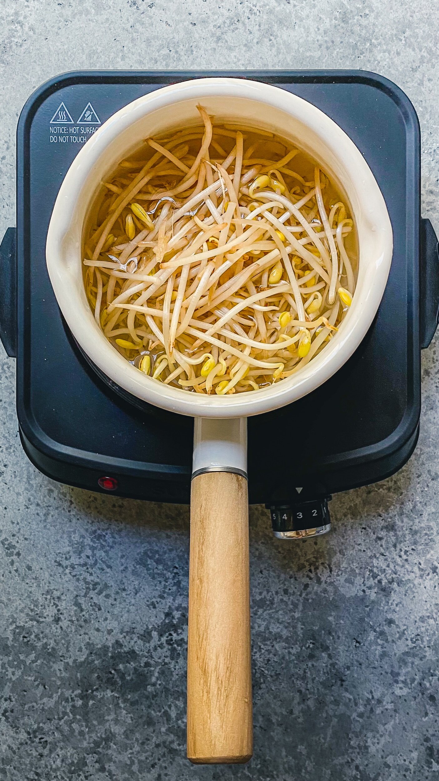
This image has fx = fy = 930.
- What's nearer the camera in this picture, the wooden pot handle or the black hot plate surface located at 155,437?
- The wooden pot handle.
- Of the numbered dial and the white ceramic saucepan, is the latter farther from the camera?
- No.
- What's farther from the viewpoint: the point at 175,168 or the point at 5,431?
- The point at 5,431.
- From this vantage point, how far off is the point at 377,271?
- Around 438 millimetres.
